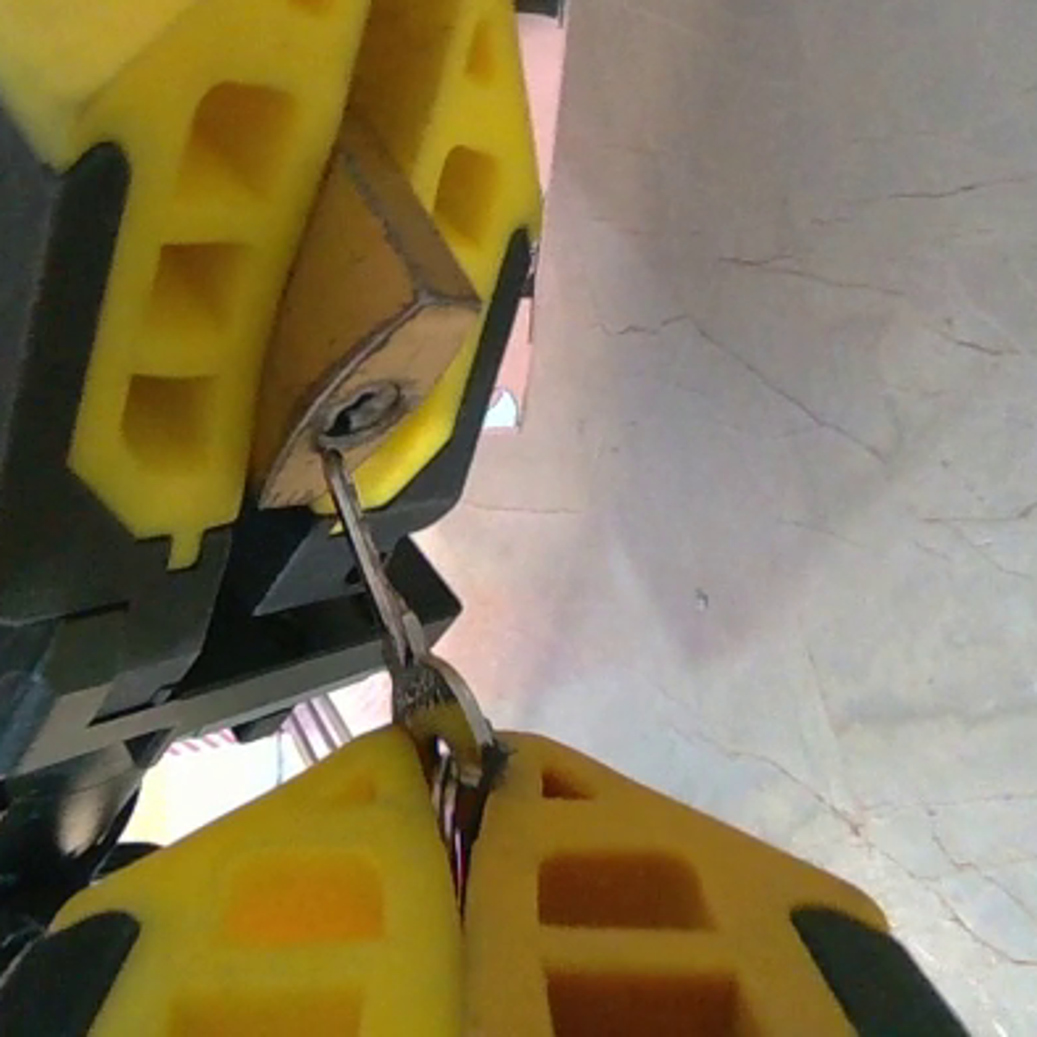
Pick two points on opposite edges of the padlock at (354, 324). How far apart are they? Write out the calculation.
Physical span ≈ 1.6 cm
Edge pixels: (283, 300), (455, 359)
Span in pixels = √((455 − 283)² + (359 − 300)²) = 182 px
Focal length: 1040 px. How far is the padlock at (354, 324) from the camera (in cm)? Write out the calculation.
Distance from the camera = focal length × physical span ÷ span in pixels = 1040 × 1.6 ÷ 182 = 9.1 cm
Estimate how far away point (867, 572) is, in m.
0.175
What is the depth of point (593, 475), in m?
0.263
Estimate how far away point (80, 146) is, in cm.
7.2
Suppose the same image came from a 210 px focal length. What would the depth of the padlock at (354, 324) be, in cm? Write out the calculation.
Distance from the camera = focal length × physical span ÷ span in pixels = 210 × 1.6 ÷ 182 = 1.8 cm
